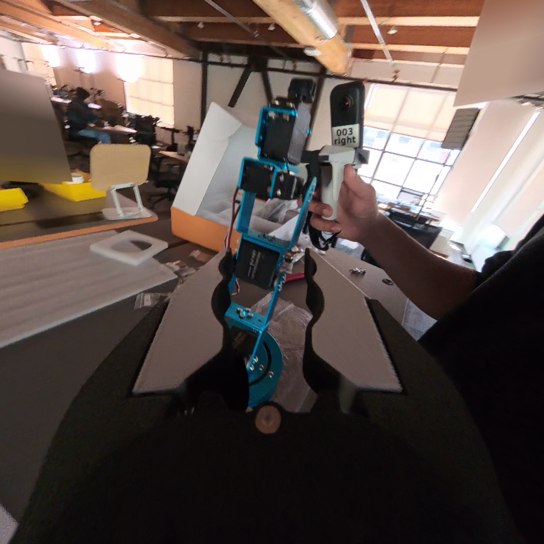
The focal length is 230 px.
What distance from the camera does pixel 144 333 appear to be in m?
0.077

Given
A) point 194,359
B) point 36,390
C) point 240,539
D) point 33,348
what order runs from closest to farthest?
point 240,539 < point 194,359 < point 36,390 < point 33,348

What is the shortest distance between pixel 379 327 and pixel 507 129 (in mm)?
6736

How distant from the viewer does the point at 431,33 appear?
3.810 metres

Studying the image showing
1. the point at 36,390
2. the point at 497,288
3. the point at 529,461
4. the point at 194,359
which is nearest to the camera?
the point at 194,359

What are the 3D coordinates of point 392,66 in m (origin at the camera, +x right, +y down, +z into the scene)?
(2.527, -4.324, 4.794)

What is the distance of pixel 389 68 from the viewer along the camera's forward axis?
483.7 cm

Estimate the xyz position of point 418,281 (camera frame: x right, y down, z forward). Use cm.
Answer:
(24.5, 1.6, 38.2)

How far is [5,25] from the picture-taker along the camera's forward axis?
483.1 cm

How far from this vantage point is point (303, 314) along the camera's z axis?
19.15 inches

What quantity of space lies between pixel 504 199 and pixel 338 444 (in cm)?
625.9

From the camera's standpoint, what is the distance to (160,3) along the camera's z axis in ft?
15.795

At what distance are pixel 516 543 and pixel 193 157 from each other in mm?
639

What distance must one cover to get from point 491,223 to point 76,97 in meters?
8.231

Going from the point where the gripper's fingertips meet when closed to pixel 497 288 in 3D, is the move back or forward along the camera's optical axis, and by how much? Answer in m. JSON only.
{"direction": "forward", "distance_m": 0.102}

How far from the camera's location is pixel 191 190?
584 mm

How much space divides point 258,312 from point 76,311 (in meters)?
0.310

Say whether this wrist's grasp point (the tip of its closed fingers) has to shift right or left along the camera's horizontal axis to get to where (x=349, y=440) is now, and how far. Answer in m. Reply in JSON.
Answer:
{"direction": "right", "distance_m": 0.016}

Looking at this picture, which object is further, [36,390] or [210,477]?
[36,390]

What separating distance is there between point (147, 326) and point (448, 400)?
0.094m

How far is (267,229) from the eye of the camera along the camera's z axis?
706mm

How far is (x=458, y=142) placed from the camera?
6.786ft

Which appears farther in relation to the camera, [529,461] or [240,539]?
[529,461]

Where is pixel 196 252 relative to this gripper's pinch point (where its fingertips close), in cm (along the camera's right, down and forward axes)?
(-20.3, -3.8, 45.7)

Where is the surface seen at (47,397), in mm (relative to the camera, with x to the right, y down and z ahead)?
(-268, 149, 272)

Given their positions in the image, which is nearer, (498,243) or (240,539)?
(240,539)

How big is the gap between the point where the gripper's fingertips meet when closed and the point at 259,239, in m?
0.063
